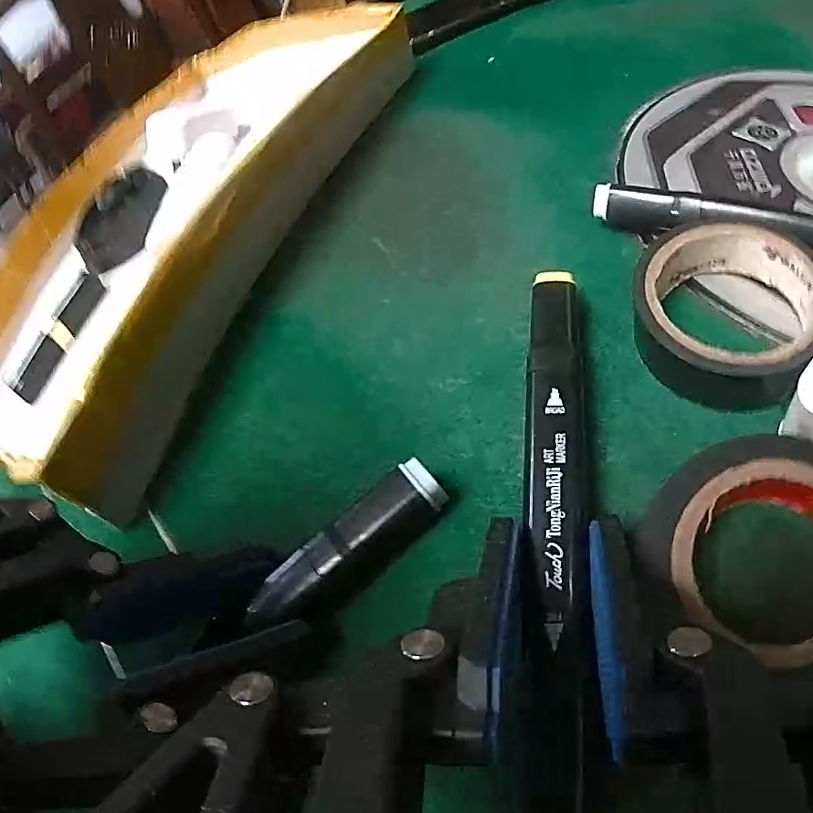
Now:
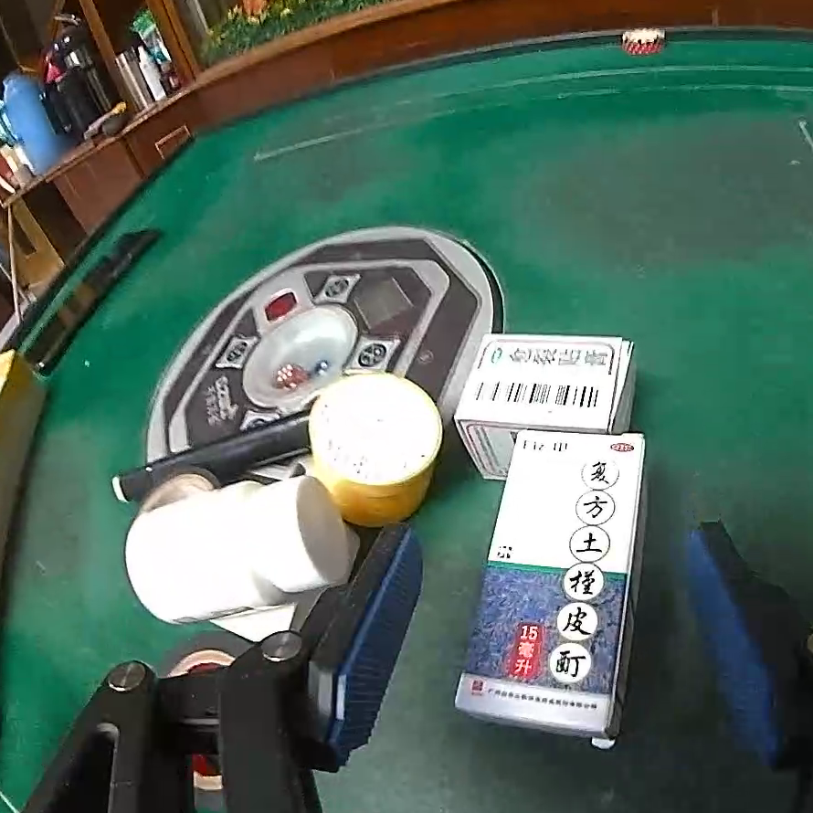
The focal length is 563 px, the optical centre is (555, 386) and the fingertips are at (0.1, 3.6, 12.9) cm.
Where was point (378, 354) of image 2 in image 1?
out of view
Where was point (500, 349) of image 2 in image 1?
out of view
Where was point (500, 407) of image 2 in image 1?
out of view
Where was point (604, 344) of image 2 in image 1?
out of view
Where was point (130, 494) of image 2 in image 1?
[615, 217]
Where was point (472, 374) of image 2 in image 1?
out of view
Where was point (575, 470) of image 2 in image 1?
out of view
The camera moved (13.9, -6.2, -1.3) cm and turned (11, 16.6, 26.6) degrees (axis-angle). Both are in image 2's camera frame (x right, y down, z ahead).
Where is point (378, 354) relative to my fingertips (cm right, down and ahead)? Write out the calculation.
Match in image 1: out of view, so can't triangulate
Estimated depth ≈ 23.2 cm
Right of the camera ≈ -7.5 cm
Down from the camera ≈ -1.4 cm
Offset = (right, down, depth) - fingertips = (-7.5, -1.4, 23.2) - (0.1, 3.6, 12.9) = (-7.6, -5.0, 10.3) cm
Between the fingers? no
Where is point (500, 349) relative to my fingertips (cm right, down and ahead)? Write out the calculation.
Match in image 1: out of view, so can't triangulate
Estimated depth ≈ 17.3 cm
Right of the camera = (x - centre x) × depth / focal length = (500 - 555) × 17.3 / 563 = -1.7 cm
Down from the camera = (y - centre y) × depth / focal length = (349 - 386) × 17.3 / 563 = -1.1 cm
Offset = (right, down, depth) - fingertips = (-1.7, -1.1, 17.3) - (0.1, 3.6, 12.9) = (-1.8, -4.7, 4.4) cm
Between the fingers? no
